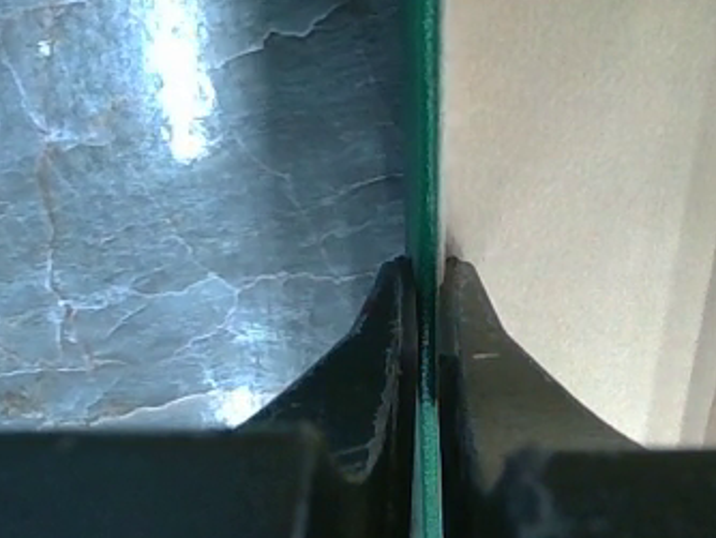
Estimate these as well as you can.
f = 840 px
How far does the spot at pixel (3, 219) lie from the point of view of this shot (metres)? approx. 0.157 m
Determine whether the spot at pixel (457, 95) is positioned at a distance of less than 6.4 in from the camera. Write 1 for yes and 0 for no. 1
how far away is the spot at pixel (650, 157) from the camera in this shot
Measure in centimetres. approx. 13.7 cm
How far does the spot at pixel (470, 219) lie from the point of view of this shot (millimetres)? approx. 143 mm
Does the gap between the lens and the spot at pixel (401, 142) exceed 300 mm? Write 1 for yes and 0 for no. 0
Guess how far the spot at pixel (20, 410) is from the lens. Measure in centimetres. approx. 18.1 cm
